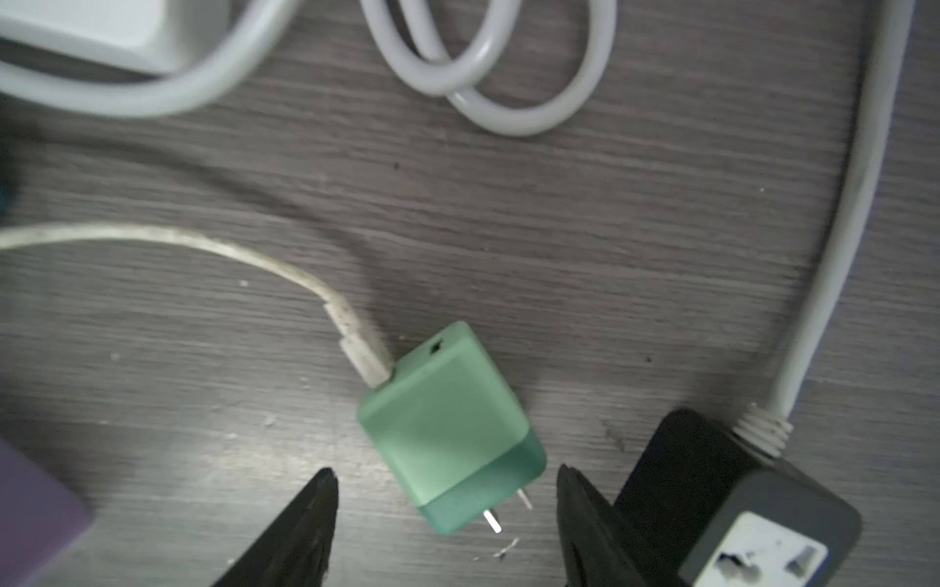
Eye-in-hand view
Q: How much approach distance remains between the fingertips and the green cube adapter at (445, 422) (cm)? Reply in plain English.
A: For the fingertips to be even with the green cube adapter at (445, 422), the arm must advance 0.5cm.
